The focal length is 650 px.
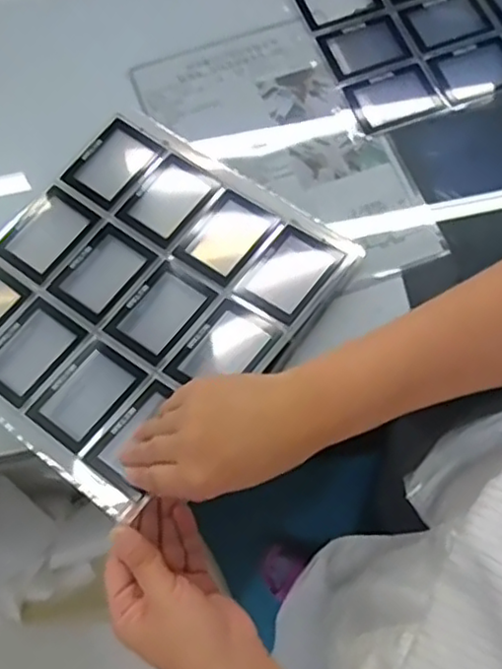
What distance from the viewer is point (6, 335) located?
549mm

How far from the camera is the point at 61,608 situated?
861 mm

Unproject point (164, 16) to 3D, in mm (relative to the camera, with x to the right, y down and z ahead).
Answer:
(-103, -376, 760)

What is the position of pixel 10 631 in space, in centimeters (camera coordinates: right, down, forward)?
(-30.2, 37.2, 80.8)

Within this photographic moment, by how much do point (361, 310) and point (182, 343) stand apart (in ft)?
0.541

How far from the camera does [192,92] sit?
0.679 meters

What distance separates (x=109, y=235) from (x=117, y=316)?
0.083m

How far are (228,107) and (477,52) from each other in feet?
0.866

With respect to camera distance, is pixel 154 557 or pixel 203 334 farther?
pixel 203 334

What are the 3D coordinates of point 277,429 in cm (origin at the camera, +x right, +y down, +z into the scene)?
(1.6, 6.0, 41.2)

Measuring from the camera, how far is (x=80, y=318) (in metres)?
0.555

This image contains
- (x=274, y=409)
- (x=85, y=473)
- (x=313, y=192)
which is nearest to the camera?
(x=274, y=409)

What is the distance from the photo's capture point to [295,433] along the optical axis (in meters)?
0.411

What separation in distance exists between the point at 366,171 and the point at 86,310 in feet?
0.981

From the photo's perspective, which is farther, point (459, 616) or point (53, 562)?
point (53, 562)

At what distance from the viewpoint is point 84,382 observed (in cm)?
52.8

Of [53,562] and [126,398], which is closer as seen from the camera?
[126,398]

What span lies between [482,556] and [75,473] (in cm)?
31.2

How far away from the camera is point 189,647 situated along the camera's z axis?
15.47 inches

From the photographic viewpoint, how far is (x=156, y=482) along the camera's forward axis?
0.433 meters

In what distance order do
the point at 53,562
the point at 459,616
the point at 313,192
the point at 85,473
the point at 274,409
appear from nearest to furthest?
the point at 459,616
the point at 274,409
the point at 85,473
the point at 313,192
the point at 53,562

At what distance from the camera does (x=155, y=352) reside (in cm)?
53.7

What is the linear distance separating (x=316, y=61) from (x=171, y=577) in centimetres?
52.9
